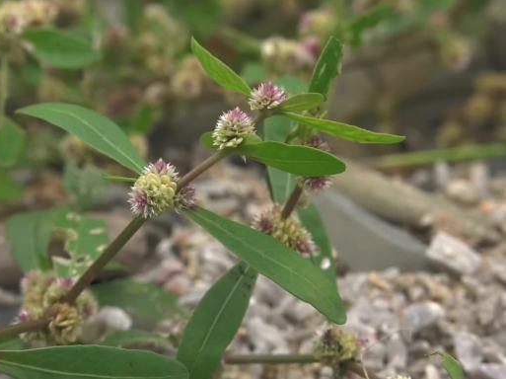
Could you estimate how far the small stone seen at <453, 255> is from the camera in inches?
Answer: 16.5 inches
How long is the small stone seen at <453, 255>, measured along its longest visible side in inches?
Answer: 0.6 inches
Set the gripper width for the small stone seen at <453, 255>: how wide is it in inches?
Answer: 0.4 inches
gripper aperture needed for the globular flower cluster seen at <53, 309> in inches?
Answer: 0.7 inches
